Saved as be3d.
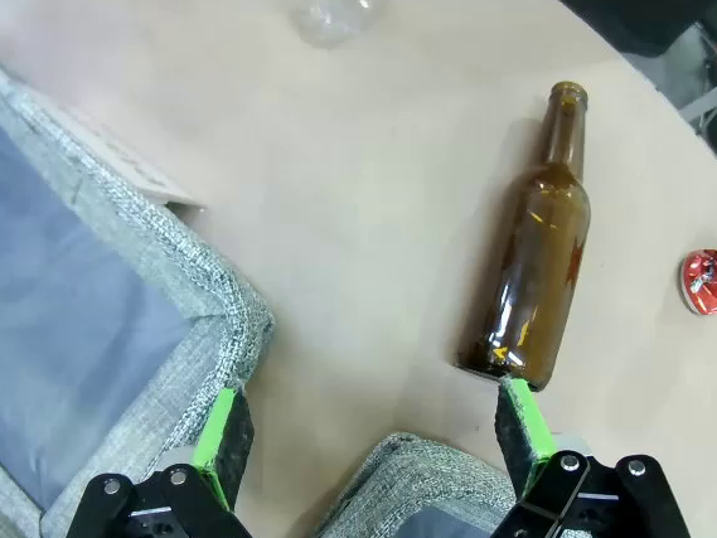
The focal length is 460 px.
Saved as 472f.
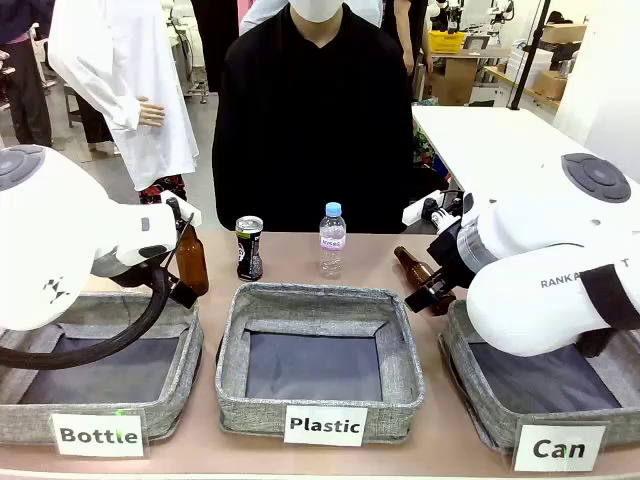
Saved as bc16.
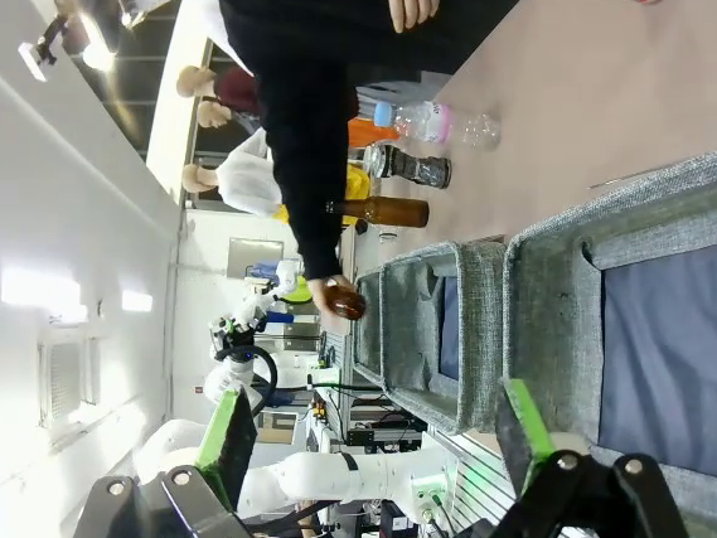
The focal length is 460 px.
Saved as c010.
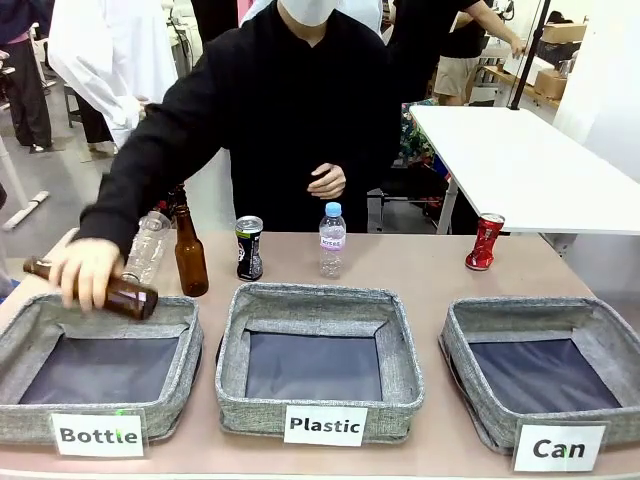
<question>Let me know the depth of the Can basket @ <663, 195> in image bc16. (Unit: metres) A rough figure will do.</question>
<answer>0.22 metres</answer>
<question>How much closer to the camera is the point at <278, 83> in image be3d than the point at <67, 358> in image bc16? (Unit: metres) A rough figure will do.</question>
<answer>2.34 metres</answer>
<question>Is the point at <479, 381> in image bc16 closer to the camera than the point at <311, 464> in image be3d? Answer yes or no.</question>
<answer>no</answer>
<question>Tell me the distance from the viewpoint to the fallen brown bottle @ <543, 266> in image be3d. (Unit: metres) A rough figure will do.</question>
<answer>0.23 metres</answer>
